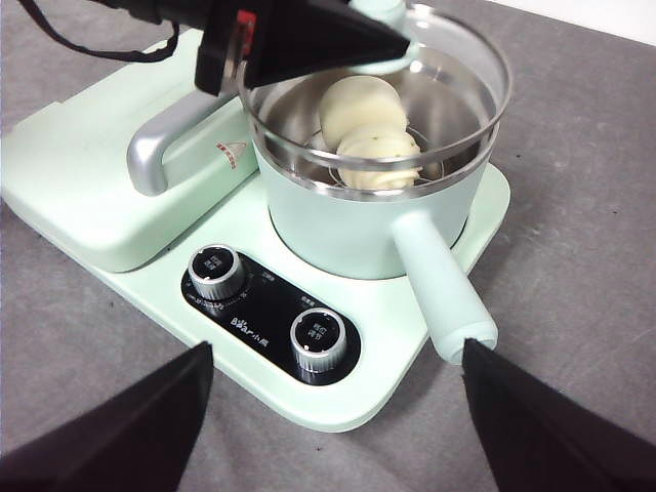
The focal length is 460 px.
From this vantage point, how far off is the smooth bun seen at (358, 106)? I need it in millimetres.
~317 mm.
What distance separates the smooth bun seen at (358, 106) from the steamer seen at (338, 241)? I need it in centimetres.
~9.9 cm.
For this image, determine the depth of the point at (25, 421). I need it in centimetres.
~31.0 cm.
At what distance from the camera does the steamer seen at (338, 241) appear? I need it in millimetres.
~285 mm.
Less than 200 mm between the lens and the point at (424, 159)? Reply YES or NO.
NO.
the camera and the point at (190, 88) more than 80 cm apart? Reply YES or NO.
NO.
